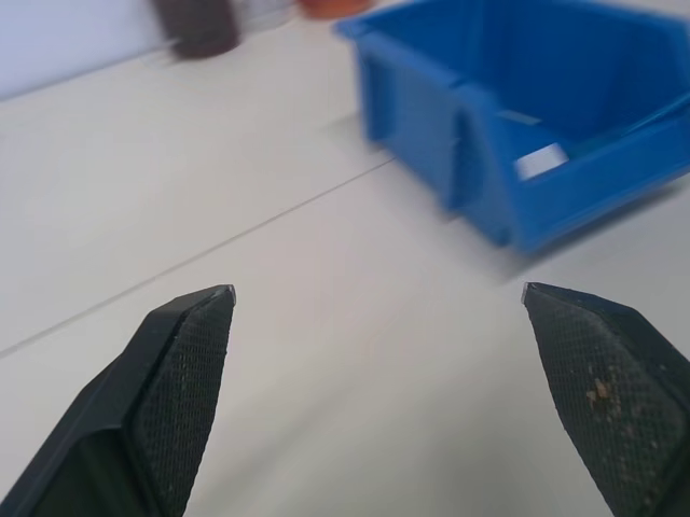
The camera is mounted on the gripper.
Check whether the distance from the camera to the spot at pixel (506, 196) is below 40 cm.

Yes.

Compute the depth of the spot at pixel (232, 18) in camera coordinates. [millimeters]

About 467 mm from the camera.

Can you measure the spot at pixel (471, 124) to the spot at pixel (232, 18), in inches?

About 15.6 in apart.

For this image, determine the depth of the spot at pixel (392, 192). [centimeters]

Estimated at 26.2 cm.

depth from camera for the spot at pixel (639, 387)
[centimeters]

Depth: 6.3 cm.

